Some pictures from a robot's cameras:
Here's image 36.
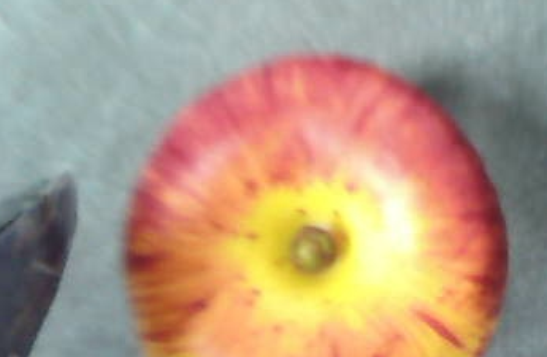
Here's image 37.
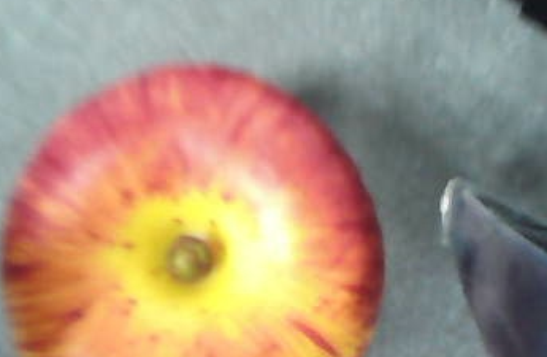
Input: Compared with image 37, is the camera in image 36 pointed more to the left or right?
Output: left
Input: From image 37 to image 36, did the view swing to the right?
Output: no
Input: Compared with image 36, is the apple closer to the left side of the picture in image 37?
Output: yes
